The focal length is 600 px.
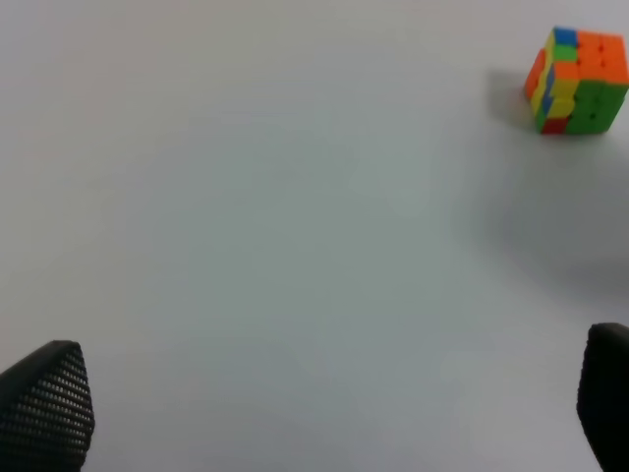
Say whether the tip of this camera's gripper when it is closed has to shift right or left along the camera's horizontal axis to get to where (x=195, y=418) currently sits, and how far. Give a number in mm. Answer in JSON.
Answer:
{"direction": "left", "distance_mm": 75}

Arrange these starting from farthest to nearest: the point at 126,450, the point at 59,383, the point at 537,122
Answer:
the point at 537,122 → the point at 126,450 → the point at 59,383

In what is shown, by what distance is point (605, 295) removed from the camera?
40.7 centimetres

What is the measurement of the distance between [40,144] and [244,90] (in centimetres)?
16.3

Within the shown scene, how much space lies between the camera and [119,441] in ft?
1.12

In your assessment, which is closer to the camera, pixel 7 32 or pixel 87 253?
pixel 87 253

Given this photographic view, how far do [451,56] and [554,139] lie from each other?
119 millimetres

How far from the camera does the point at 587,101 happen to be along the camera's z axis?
1.511ft

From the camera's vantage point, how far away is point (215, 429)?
0.35 metres

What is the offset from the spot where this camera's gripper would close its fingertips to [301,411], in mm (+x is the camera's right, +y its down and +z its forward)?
(-13, 75, 236)

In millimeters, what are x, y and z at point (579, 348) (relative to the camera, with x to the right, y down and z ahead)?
(167, 71, 385)

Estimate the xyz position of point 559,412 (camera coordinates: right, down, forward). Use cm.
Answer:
(14.5, 10.5, 36.2)

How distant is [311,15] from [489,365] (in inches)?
13.95

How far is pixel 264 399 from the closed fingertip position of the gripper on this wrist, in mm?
251

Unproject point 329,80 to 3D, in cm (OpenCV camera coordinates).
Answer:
(1.0, -13.3, 51.0)

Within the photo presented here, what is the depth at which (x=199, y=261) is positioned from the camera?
0.41 meters

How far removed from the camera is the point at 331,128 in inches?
18.95

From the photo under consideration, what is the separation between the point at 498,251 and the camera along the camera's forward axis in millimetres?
423

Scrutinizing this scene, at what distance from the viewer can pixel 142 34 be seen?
53.3cm

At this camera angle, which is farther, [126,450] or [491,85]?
[491,85]

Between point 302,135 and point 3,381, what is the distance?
0.39 metres

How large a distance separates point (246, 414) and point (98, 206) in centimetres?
18.7

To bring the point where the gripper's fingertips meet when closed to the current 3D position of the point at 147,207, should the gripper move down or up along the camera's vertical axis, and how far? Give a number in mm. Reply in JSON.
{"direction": "up", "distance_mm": 49}

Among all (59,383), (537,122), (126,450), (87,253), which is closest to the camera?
(59,383)

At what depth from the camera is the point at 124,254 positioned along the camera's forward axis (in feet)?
1.35

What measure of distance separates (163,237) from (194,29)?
0.728 feet

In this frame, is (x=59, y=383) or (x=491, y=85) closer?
(x=59, y=383)
